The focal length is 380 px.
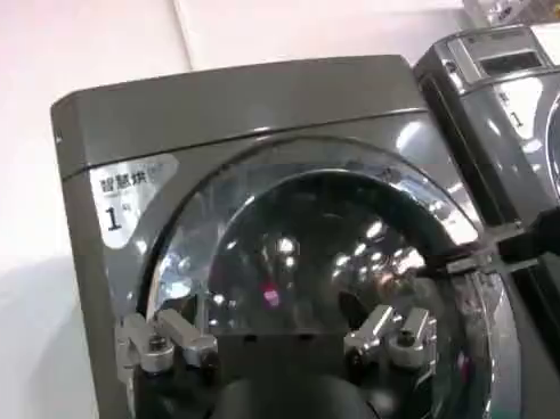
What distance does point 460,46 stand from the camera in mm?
820

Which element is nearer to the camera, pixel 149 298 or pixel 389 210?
pixel 149 298

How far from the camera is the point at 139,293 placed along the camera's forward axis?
0.473m

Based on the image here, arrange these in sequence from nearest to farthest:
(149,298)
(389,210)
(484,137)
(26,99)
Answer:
(149,298), (389,210), (484,137), (26,99)

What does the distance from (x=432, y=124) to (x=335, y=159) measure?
0.275 m

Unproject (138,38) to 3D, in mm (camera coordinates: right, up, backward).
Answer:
(-580, 703, -1508)

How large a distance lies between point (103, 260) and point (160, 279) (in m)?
0.084

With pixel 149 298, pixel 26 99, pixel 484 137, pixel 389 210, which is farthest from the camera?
pixel 26 99

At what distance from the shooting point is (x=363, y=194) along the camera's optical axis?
586mm

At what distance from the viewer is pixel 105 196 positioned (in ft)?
1.647

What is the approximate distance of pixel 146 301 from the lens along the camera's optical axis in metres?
0.472

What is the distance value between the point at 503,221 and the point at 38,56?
5.198 ft

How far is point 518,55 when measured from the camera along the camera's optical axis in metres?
0.849

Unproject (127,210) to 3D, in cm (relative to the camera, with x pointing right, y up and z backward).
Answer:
(-21.0, -0.1, -50.2)

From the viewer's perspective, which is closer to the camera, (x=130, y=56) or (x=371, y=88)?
(x=371, y=88)

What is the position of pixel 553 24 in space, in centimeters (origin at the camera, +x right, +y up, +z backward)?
(62.8, 42.7, -91.2)

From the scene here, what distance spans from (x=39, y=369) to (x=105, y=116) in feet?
2.886

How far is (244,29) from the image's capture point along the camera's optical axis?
168.4cm

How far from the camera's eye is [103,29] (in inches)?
58.04

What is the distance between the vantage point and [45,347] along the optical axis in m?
1.046

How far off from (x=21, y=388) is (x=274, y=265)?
94.5 centimetres

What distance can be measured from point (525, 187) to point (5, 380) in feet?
4.474

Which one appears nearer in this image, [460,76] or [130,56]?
[460,76]
